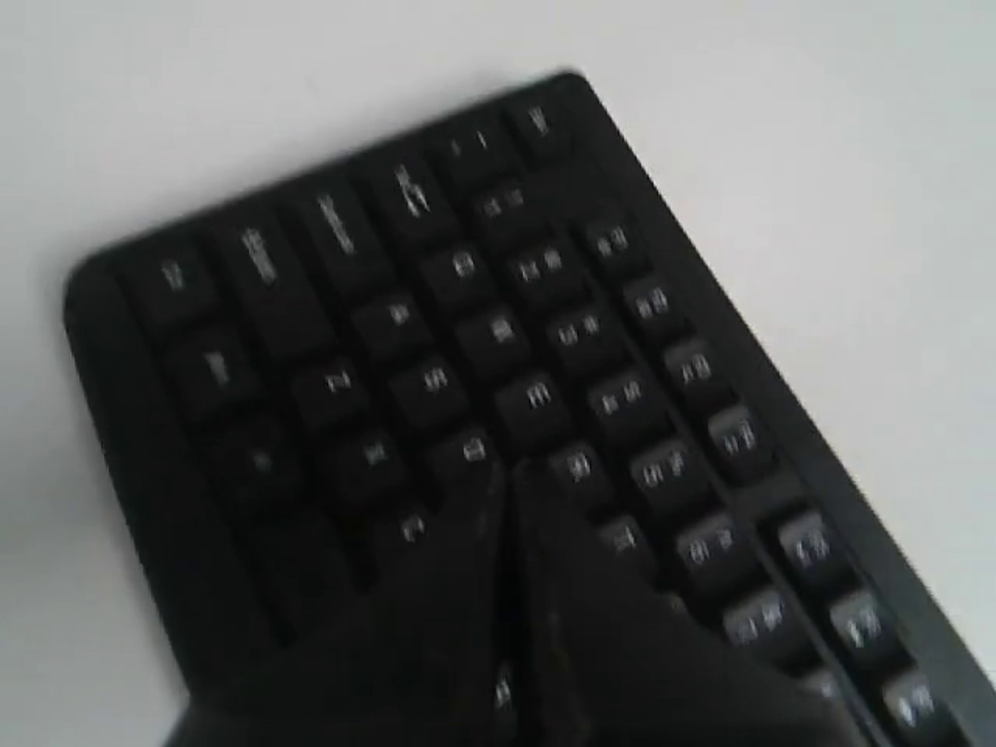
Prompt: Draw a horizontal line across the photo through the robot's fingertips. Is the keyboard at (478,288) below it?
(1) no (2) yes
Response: 1

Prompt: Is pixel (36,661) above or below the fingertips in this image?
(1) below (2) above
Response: 1

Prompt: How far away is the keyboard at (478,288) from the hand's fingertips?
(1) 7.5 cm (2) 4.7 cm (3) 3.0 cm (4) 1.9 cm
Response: 1

